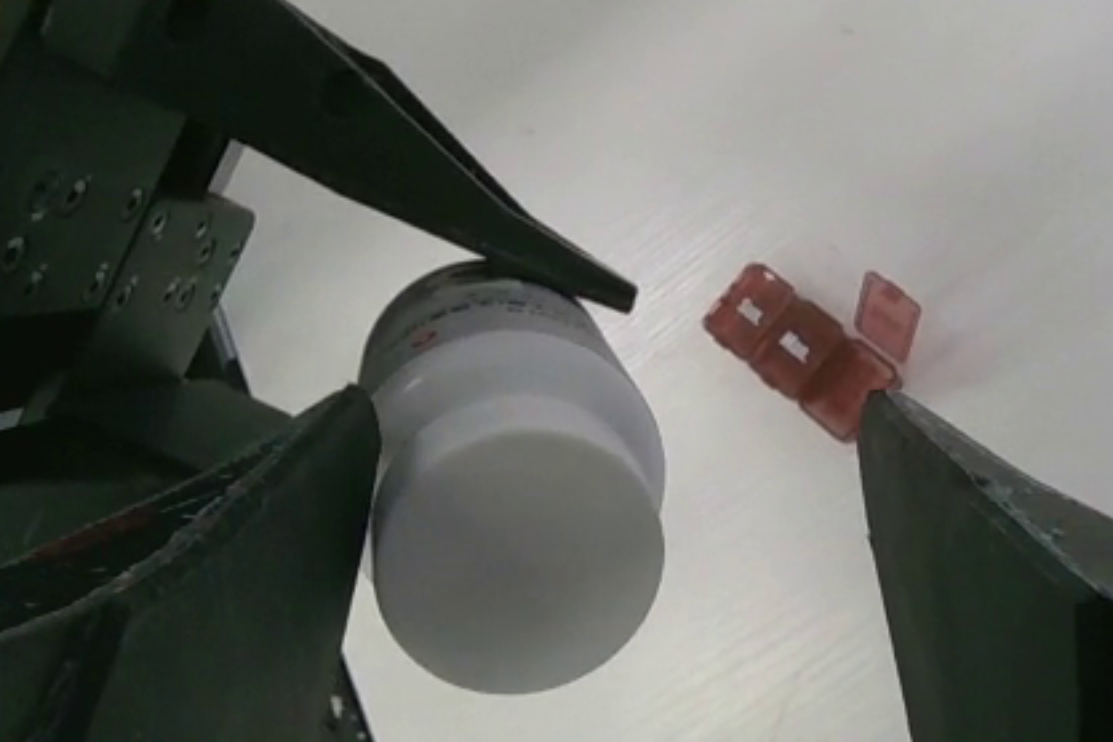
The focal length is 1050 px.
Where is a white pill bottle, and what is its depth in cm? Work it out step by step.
Location: (519, 529)
Edge pixels: (380, 484), (663, 468)
Apparent size = √((663 - 380)² + (484 - 468)²) = 283 px
Actual size ≈ 4.0 cm
Distance = focal length × actual size / apparent size = 1050 × 4.0 / 283 = 14.8 cm
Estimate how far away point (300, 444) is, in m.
0.12
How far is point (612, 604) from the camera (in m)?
0.14
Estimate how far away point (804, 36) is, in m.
0.53
